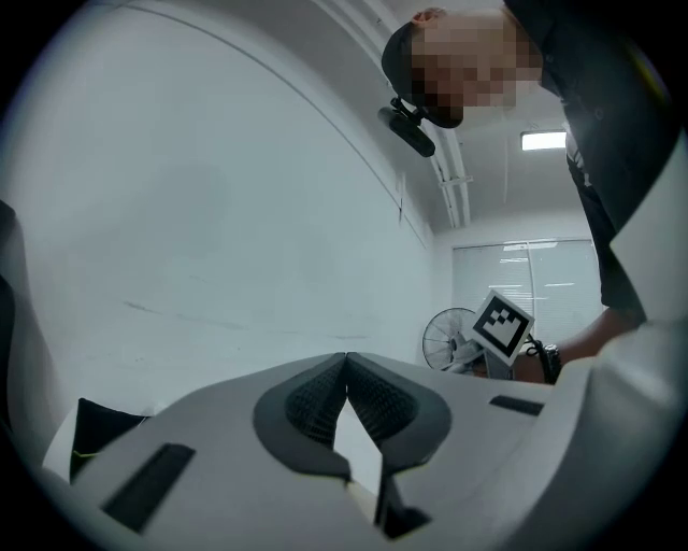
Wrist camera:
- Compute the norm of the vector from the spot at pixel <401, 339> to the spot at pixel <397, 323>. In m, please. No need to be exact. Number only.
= 0.2
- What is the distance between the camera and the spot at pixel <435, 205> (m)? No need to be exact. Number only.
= 2.4
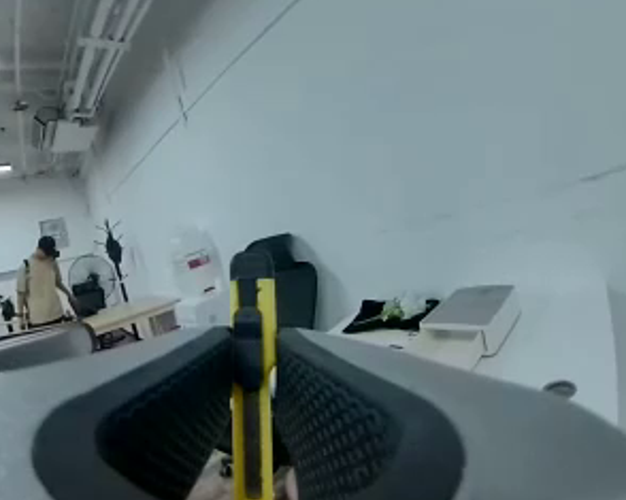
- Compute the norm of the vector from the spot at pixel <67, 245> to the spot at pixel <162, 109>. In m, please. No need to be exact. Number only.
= 4.5
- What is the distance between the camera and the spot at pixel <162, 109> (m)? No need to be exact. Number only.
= 2.3
